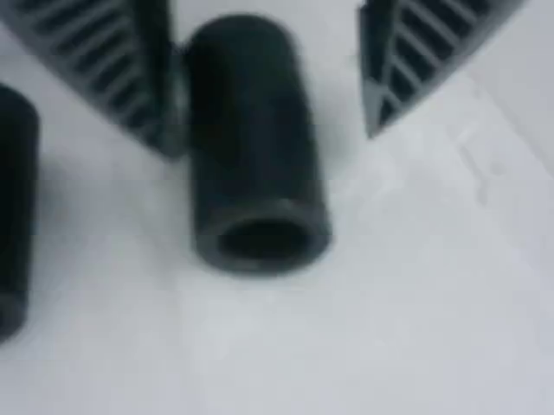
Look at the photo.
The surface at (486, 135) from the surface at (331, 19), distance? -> 4.8 centimetres
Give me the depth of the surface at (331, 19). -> 9.7 centimetres
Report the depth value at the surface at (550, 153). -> 9.5 centimetres
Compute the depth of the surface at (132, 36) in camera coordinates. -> 9.0 centimetres
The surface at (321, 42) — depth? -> 9.7 centimetres
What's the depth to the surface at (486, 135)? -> 9.7 centimetres
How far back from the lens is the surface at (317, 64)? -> 9.8 centimetres
